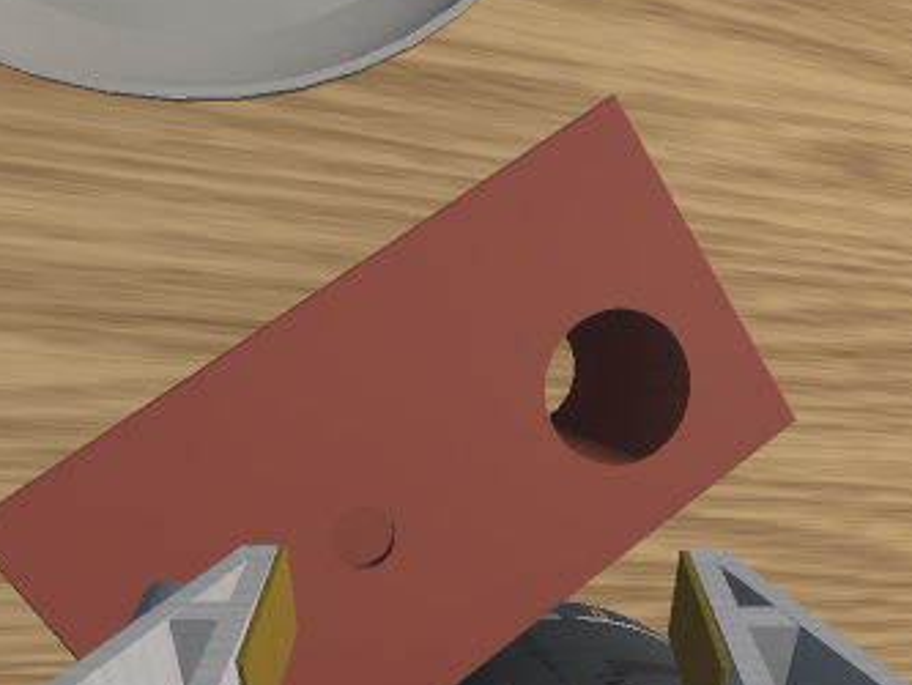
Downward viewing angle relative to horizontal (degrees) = 77
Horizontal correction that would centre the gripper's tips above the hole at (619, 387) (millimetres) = 45
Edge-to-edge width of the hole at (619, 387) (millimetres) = 31
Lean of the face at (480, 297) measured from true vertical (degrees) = 90
